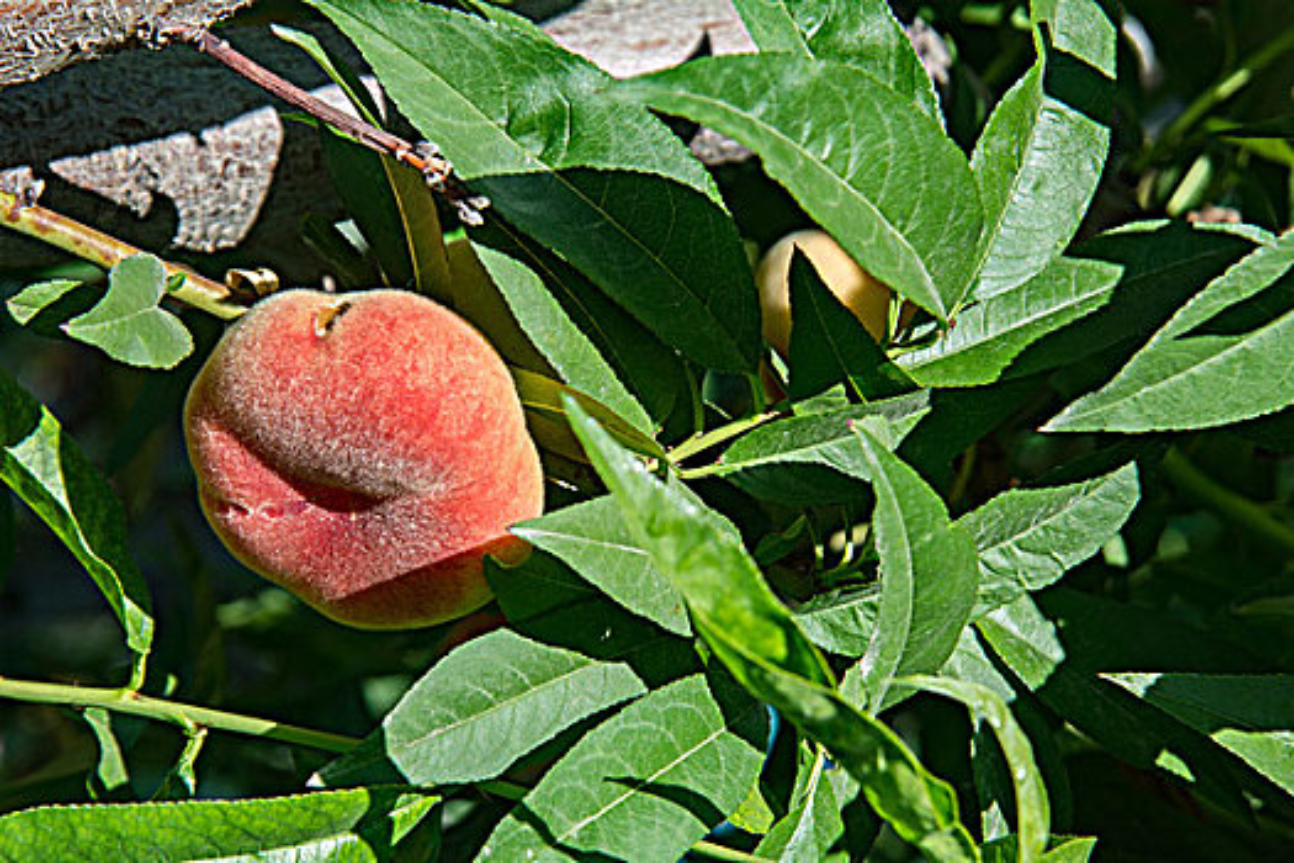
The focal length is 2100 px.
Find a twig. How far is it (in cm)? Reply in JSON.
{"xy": [346, 124], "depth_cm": 43.4}
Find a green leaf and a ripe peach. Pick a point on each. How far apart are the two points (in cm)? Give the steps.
Green leaf: at (844, 161), depth ≈ 37.7 cm
Ripe peach: at (363, 454), depth ≈ 40.6 cm
Offset across the image ≈ 10.5 cm
Depth offset = 40.6 - 37.7 = 2.9 cm
Distance = √(offset across the image² + depth offset²) = √(10.5² + 2.9²) = 10.9 cm
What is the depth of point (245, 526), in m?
0.425
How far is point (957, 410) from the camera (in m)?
0.421
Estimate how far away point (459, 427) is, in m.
0.406
